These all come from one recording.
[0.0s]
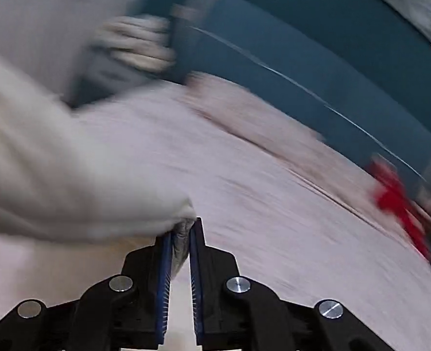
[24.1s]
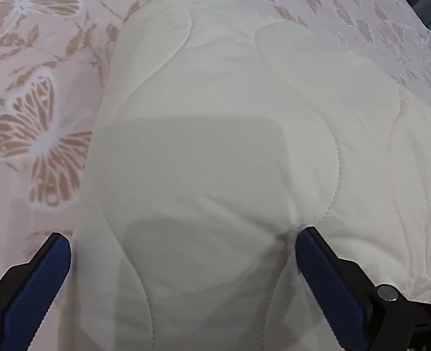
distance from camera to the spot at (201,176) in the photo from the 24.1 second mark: 12cm.
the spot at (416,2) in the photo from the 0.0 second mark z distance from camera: 143cm.
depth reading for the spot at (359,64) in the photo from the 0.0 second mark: 159cm.
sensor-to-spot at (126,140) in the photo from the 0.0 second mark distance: 74cm.
